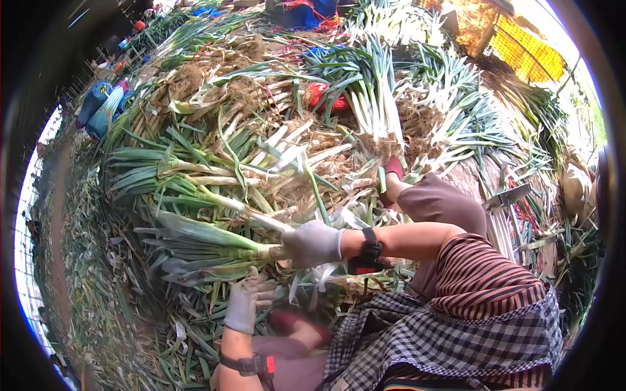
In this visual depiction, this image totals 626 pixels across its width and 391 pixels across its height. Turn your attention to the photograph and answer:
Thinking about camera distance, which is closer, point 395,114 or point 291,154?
point 291,154

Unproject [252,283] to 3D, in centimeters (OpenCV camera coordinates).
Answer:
(-10.0, 16.2, 33.1)

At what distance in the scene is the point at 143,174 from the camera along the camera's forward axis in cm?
59.0

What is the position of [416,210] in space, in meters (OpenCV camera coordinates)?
(0.327, 0.047, 0.536)

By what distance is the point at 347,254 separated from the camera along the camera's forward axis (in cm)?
36.1

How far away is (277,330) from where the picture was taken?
69.0 centimetres

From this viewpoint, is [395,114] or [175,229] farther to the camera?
[395,114]

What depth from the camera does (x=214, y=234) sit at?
40.5 centimetres

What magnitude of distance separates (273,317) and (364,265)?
0.547 m

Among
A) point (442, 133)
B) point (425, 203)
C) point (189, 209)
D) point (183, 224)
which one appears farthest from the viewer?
point (442, 133)

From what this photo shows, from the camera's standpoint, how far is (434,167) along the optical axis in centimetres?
82.2

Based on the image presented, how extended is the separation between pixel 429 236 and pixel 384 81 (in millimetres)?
911

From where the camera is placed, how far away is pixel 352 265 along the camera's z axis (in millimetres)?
375

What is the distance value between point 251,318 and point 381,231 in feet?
0.944

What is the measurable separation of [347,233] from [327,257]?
60 millimetres

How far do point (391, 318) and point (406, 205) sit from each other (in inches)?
14.10

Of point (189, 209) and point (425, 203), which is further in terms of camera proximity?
point (189, 209)

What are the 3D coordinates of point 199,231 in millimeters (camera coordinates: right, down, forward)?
(-249, 85, 410)

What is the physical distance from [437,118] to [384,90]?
303 mm

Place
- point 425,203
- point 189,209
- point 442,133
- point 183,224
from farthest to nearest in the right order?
point 442,133, point 189,209, point 425,203, point 183,224

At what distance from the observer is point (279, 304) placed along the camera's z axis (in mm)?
703

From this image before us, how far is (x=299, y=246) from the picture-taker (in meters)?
0.375

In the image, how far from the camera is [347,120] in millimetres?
965
